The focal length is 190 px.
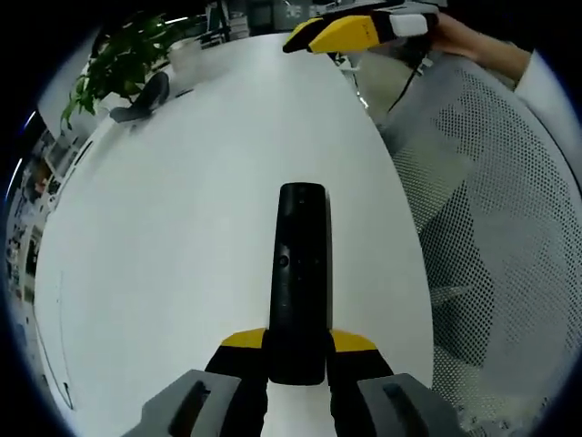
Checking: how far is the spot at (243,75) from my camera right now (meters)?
0.307 m
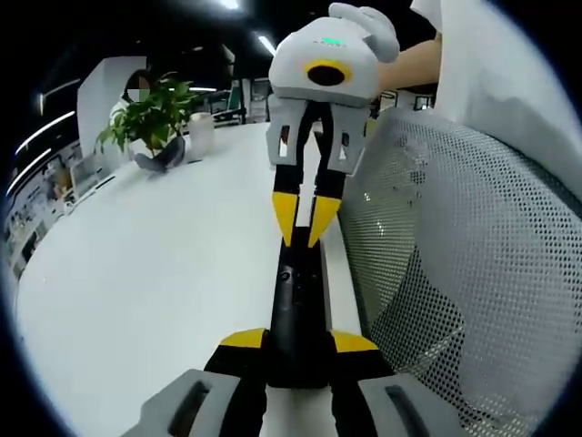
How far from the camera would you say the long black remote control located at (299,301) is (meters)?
0.125 m
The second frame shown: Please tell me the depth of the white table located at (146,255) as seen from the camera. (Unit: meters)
0.182 m
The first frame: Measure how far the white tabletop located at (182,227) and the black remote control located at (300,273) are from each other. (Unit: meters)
0.124 m
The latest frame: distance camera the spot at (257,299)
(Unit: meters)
0.150 m
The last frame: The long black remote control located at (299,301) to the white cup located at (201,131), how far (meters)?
0.562 m
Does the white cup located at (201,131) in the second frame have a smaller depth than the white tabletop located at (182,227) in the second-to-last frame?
no
